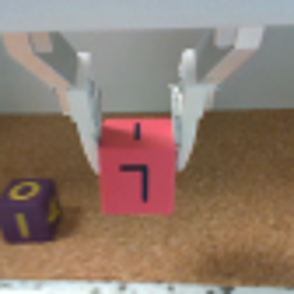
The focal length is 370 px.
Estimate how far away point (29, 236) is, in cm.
26.2
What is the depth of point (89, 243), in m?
0.261
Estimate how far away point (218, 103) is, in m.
0.471
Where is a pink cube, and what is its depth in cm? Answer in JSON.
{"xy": [141, 180], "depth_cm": 17.4}
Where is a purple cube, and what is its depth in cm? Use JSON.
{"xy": [29, 208], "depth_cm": 24.8}
